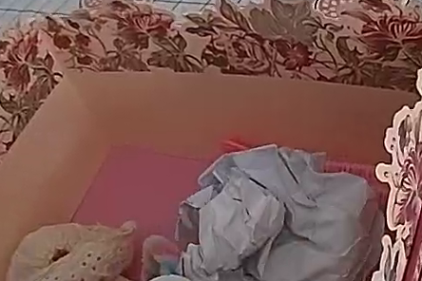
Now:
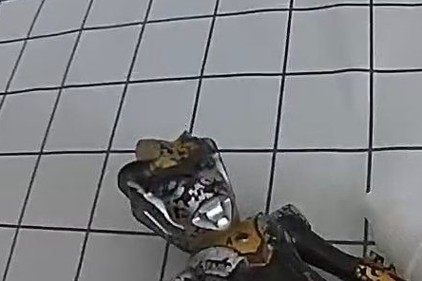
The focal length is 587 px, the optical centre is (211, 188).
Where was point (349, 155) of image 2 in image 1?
out of view
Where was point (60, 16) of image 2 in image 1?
out of view
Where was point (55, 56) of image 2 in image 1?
out of view
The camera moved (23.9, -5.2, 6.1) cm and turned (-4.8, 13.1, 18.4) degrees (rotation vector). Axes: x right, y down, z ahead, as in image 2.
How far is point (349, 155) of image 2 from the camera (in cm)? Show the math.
Match in image 1: out of view, so can't triangulate
Depth ≈ 17.0 cm
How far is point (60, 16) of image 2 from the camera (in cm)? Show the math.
Match in image 1: out of view, so can't triangulate
Depth ≈ 24.2 cm
